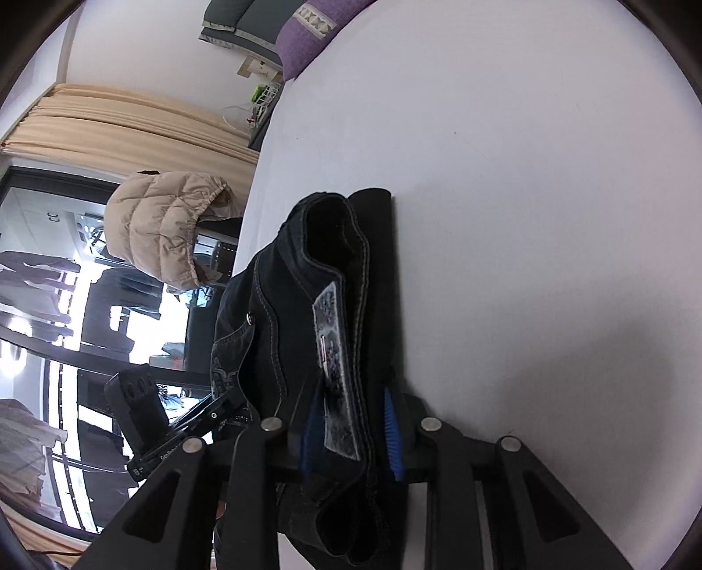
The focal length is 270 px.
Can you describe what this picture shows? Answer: A black gripper is holding a dark piece of clothing on a white surface, with a room containing curtains and hanging clothes in the background.
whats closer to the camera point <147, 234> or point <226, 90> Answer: Looking at point <147, 234> and point <226, 90>, what sits nearer the lens is point <147, 234>.
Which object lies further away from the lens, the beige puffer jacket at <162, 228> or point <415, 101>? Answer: Comparing how far the beige puffer jacket at <162, 228> and point <415, 101> are from the camera, the farther is the beige puffer jacket at <162, 228>.
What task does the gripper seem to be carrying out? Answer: Handling or folding a garment
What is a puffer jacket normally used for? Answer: It is worn to keep the body warm in cold weather.
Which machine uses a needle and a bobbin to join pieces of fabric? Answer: A sewing machine
